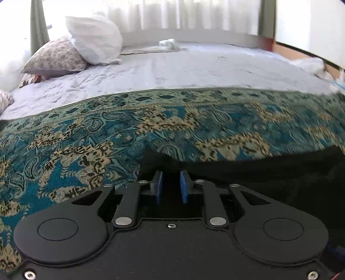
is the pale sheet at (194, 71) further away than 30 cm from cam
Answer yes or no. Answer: yes
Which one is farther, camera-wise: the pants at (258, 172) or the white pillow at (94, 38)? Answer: the white pillow
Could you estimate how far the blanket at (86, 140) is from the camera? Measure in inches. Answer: 9.1 in
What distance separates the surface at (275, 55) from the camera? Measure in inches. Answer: 40.0 in
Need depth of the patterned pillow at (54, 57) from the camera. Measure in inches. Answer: 23.4 in
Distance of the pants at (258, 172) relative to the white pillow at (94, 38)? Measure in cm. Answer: 83.7 cm
